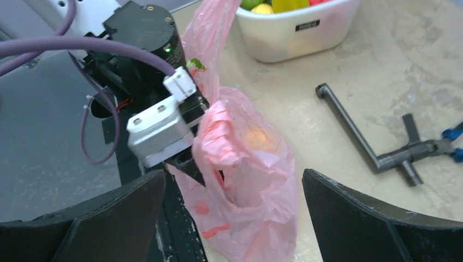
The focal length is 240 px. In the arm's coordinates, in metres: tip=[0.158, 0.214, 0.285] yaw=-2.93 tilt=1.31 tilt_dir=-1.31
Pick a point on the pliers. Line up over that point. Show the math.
Pliers: pixel (443, 147)
Going straight down, the gripper lands at: (264, 227)
Error right in the image ≈ 0.295 m
Error up in the image ≈ 0.113 m
Image right, in the arm's axes = (cos(yaw), sin(yaw)) = (cos(-2.93), sin(-2.93)) = (-0.978, -0.210)
Image up, in the arm's axes = (-sin(yaw), cos(yaw)) = (0.210, -0.978)
Move = error right · image right + error up · image up = 0.295 · (-0.978, -0.210) + 0.113 · (0.210, -0.978) = (-0.265, -0.172) m
New position = tip + move = (0.158, 0.214) + (-0.265, -0.172) = (-0.107, 0.042) m
Length of the move = √((-0.265)² + (-0.172)²) = 0.316 m
Already lined up (within 0.02 m)? 0.316 ≥ 0.02, so no
